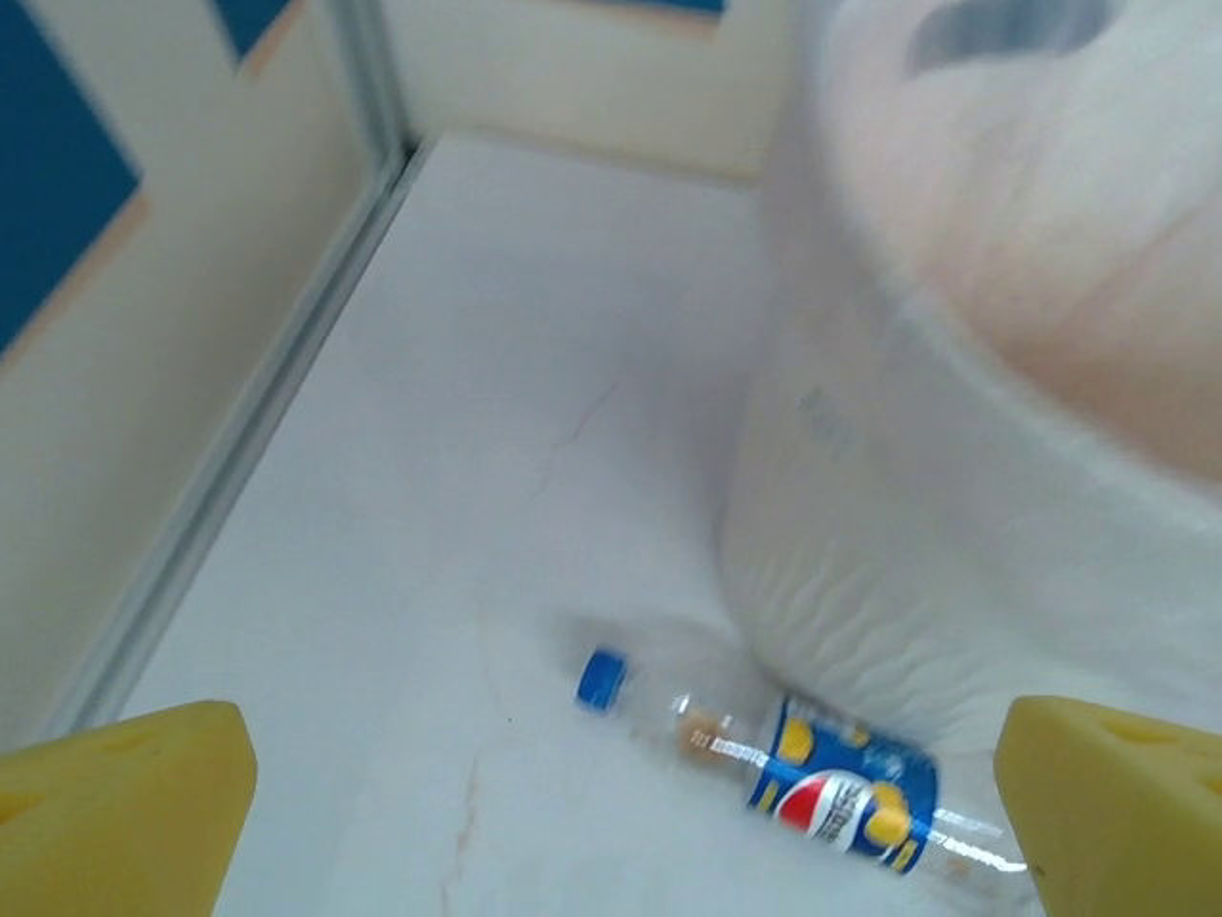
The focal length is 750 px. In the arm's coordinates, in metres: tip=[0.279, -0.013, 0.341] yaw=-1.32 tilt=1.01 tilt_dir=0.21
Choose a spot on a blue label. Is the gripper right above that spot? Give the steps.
Blue label: at (831, 774)
Where the gripper would land: (589, 874)
Gap right in the image ≈ 0.108 m
Gap up in the image ≈ 0.036 m
Image right, in the arm's axes = (cos(yaw), sin(yaw)) = (cos(-1.32), sin(-1.32)) = (0.248, -0.969)
Image up, in the arm's axes = (-sin(yaw), cos(yaw)) = (0.969, 0.248)
Move = gap right · image right + gap up · image up = 0.108 · (0.248, -0.969) + 0.036 · (0.969, 0.248) = (0.062, -0.096) m
Target = tip + move = (0.279, -0.013) + (0.062, -0.096) = (0.341, -0.109) m
Distance to move = √(0.062² + (-0.096)²) = 0.114 m
Lined up (within 0.02 m)? 0.114 ≥ 0.02, so no
